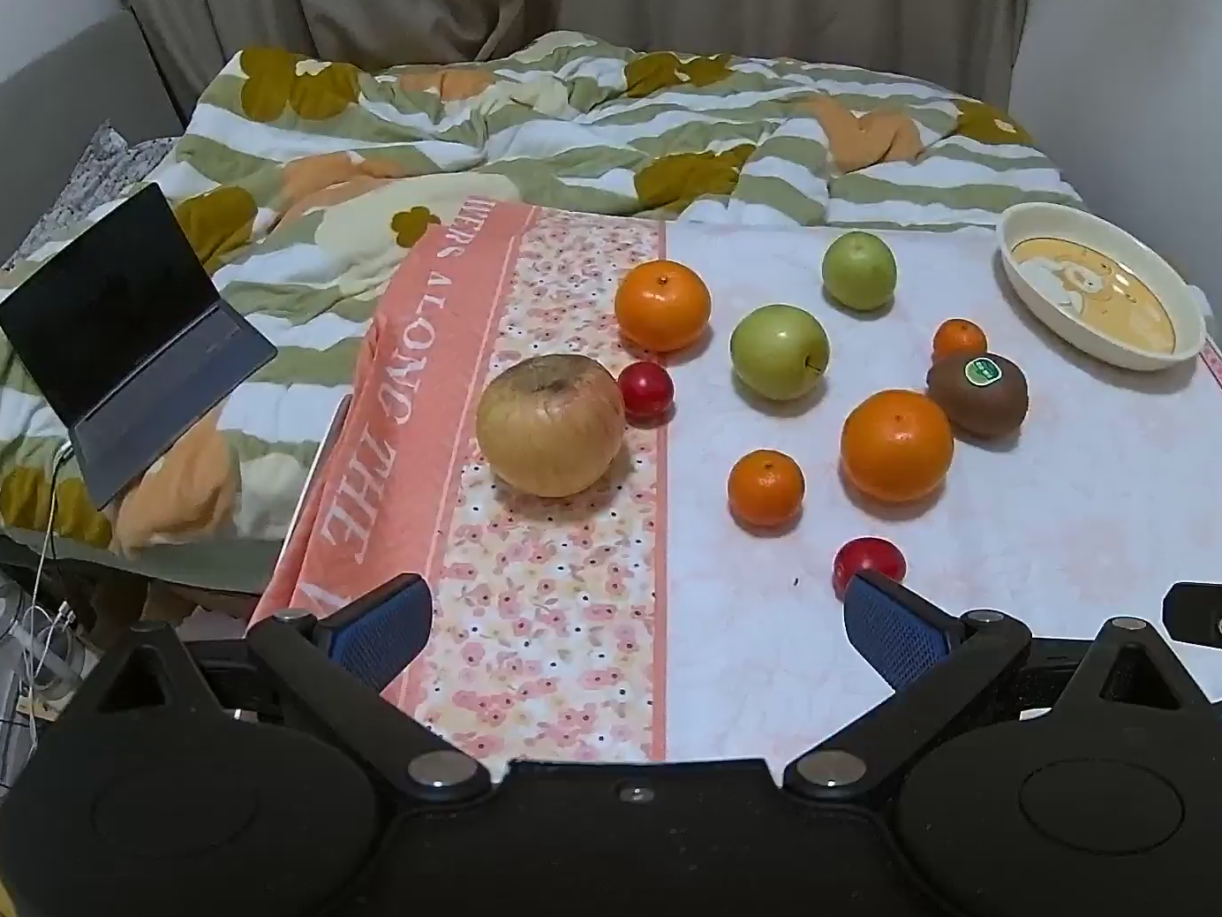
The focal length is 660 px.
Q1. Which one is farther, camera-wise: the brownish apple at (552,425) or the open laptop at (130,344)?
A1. the open laptop

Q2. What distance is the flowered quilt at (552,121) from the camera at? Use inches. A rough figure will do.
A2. 38 inches

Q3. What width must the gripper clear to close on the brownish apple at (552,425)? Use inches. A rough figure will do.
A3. 3 inches

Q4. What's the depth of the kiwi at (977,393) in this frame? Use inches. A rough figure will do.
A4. 13 inches

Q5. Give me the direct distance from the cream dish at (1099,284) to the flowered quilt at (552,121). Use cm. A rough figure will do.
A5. 82 centimeters

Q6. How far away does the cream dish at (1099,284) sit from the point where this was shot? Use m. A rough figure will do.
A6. 0.45 meters

